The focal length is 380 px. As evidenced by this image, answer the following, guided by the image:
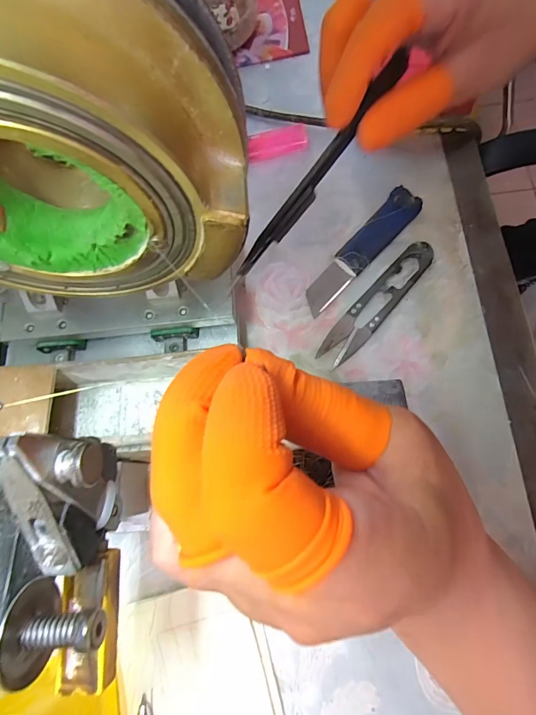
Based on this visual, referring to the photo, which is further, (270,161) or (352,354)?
(270,161)

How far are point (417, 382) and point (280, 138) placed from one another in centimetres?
20.9

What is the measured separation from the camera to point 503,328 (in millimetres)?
239

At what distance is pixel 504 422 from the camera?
8.63 inches

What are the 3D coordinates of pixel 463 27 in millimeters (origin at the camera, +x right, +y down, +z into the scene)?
(81, -136, 156)

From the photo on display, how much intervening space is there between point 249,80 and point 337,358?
254 millimetres

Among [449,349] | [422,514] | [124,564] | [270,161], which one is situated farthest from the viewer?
[270,161]

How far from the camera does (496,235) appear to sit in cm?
25.7

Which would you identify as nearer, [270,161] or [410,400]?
[410,400]

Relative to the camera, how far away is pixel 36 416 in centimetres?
18.4

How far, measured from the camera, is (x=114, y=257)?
0.445ft

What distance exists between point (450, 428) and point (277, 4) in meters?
0.388

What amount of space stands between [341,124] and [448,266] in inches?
4.89

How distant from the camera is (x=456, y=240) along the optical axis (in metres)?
0.258

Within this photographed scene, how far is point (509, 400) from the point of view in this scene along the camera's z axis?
0.741 ft

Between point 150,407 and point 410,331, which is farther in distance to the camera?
point 410,331

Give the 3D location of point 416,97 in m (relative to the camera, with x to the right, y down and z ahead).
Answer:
(0.068, -0.118, 0.172)

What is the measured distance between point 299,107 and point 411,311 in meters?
0.199

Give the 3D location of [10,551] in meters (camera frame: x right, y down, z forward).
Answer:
(-0.067, 0.051, 0.099)

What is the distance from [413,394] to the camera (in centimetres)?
23.1

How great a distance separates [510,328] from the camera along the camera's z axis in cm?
23.9

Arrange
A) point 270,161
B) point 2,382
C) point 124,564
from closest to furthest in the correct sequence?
point 2,382 < point 124,564 < point 270,161

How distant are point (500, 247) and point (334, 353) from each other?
0.446ft
